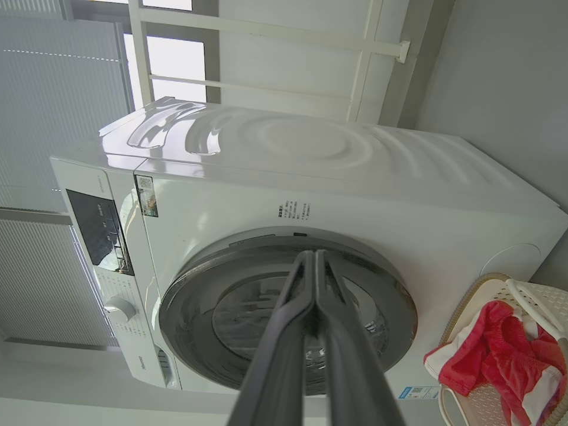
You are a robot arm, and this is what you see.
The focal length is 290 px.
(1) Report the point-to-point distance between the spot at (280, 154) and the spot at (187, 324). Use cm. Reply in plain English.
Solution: ~34.5 cm
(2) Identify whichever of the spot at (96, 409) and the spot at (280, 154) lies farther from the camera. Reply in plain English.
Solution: That's the spot at (96, 409).
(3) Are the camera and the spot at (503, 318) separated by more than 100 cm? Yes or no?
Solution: No
